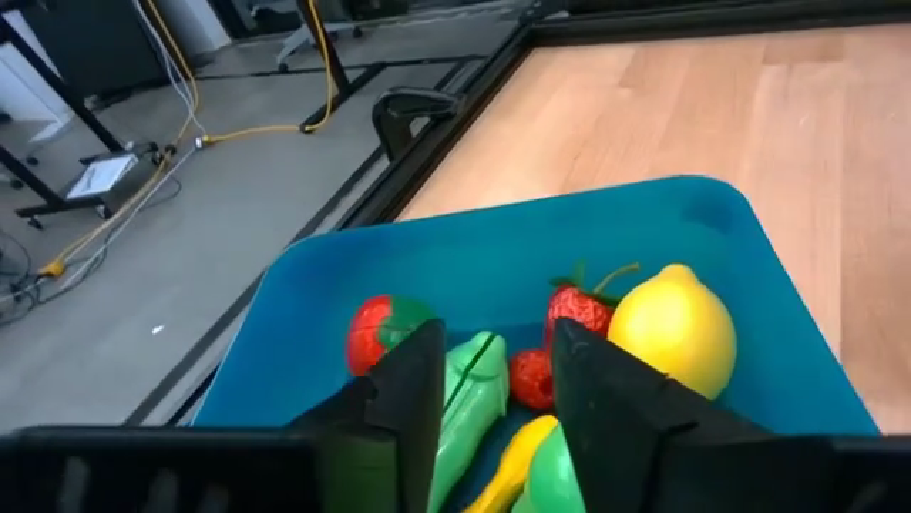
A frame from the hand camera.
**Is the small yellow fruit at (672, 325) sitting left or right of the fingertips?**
right

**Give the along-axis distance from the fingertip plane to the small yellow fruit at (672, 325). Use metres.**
0.041 metres

